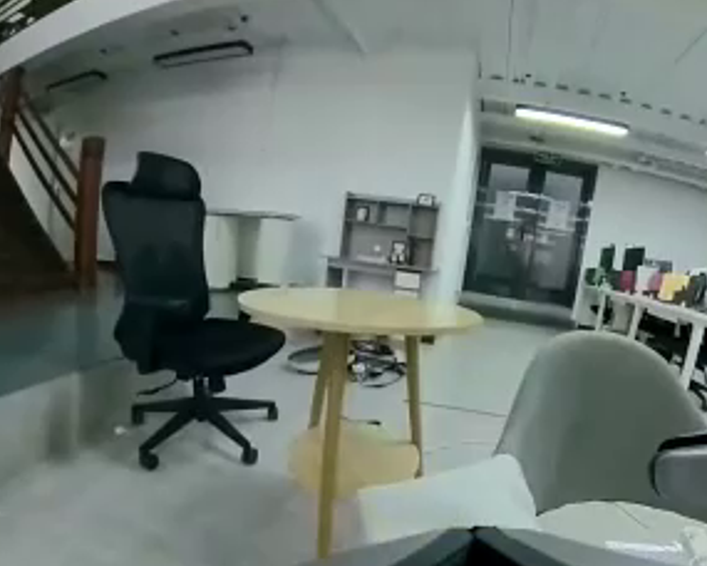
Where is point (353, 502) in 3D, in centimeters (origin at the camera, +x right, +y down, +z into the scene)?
(-3.3, 74.7, 117.9)

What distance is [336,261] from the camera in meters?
3.419

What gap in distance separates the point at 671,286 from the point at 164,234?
10.884 feet

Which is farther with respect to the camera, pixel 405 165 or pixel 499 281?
pixel 499 281

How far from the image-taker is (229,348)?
138.8 centimetres

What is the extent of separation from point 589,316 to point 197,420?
4.971 metres

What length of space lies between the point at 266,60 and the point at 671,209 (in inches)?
211.54

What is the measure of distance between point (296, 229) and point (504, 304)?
305.6 centimetres

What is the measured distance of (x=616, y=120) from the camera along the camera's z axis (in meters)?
3.365

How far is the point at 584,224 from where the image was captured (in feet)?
15.114

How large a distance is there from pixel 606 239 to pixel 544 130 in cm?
171.1

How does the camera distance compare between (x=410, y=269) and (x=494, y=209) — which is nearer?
(x=410, y=269)

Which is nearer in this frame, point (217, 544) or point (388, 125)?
point (217, 544)

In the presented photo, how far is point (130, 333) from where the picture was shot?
1342 mm

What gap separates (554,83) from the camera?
3.498 m

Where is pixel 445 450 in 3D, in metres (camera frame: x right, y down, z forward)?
(0.388, 0.755, 1.549)

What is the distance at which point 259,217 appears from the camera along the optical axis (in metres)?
3.605

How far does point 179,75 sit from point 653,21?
185.21 inches

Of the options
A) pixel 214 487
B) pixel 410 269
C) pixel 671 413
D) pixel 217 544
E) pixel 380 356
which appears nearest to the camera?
pixel 671 413

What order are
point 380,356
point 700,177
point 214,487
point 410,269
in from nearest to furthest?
1. point 214,487
2. point 380,356
3. point 410,269
4. point 700,177

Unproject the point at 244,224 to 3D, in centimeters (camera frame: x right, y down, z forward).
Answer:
(-109.4, -58.6, 390.4)

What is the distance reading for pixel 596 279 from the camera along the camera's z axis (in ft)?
14.269

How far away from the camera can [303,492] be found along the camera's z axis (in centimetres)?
123.5
